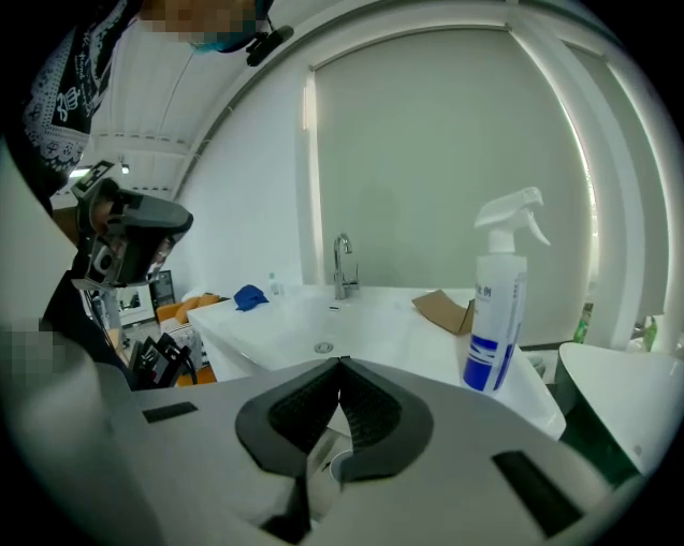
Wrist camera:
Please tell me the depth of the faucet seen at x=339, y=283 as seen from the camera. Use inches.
25.1 in.
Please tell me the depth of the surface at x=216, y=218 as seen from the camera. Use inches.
52.7 in.
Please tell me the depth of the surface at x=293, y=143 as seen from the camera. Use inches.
30.0 in.
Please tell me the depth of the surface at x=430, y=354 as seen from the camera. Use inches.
10.3 in.
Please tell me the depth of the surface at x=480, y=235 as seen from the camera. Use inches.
22.6 in.
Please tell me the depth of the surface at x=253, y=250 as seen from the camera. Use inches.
40.5 in.
